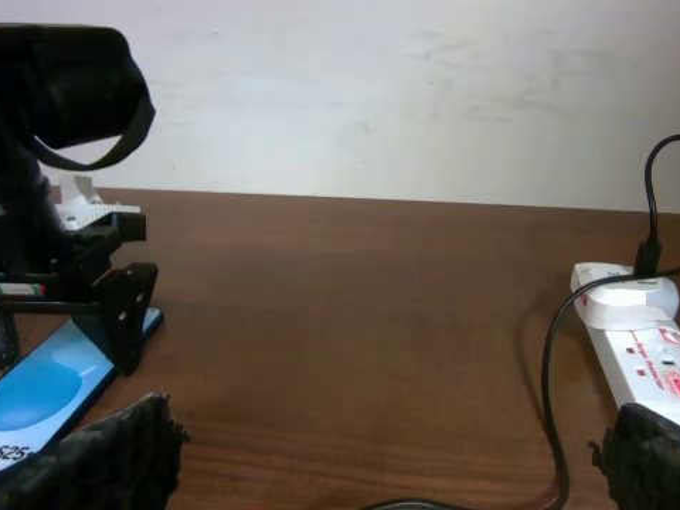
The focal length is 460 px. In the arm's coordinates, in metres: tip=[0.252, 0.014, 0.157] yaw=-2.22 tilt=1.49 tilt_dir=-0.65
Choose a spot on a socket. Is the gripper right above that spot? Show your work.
Socket: pixel (655, 360)
Going straight down, the gripper lands: below the image
Offset right in the image ≈ 0.179 m
Offset up in the image ≈ 0.177 m
Image right, in the arm's axes = (cos(yaw), sin(yaw)) = (cos(-2.22), sin(-2.22)) = (-0.605, -0.797)
Image up, in the arm's axes = (-sin(yaw), cos(yaw)) = (0.797, -0.605)
Move = offset right * image right + offset up * image up = 0.179 * (-0.605, -0.797) + 0.177 * (0.797, -0.605) = (0.033, -0.250) m
Goal = tip + move = (0.252, 0.014) + (0.033, -0.250) = (0.285, -0.236) m
Length of the move = sqrt(0.033^2 + (-0.250)^2) = 0.252 m
Lined up (within 0.02 m)? 0.252 >= 0.02, so no
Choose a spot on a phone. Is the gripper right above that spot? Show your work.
Phone: pixel (31, 404)
Going straight down, the gripper lands: below the image
Offset right in the image ≈ -0.241 m
Offset up in the image ≈ 0.146 m
Image right, in the arm's axes = (cos(yaw), sin(yaw)) = (cos(-2.22), sin(-2.22)) = (-0.605, -0.797)
Image up, in the arm's axes = (-sin(yaw), cos(yaw)) = (0.797, -0.605)
Move = offset right * image right + offset up * image up = -0.241 * (-0.605, -0.797) + 0.146 * (0.797, -0.605) = (0.262, 0.104) m
Goal = tip + move = (0.252, 0.014) + (0.262, 0.104) = (0.514, 0.118) m
Length of the move = sqrt(0.262^2 + 0.104^2) = 0.282 m
Lined up (within 0.02 m)? 0.282 >= 0.02, so no
